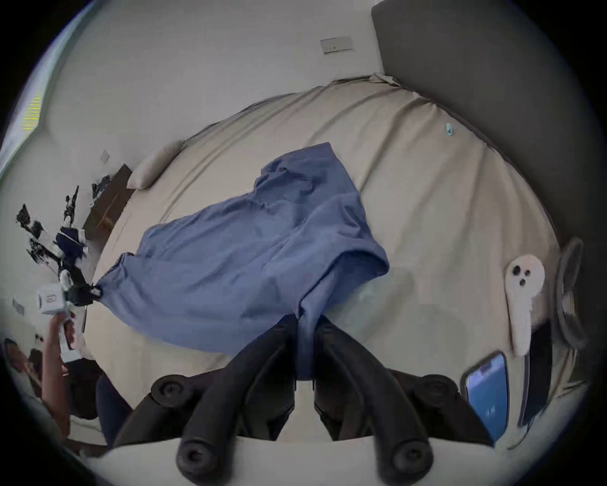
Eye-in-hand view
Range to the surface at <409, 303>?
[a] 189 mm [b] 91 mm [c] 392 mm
a
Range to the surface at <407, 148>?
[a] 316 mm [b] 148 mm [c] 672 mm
a
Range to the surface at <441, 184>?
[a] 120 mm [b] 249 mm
b
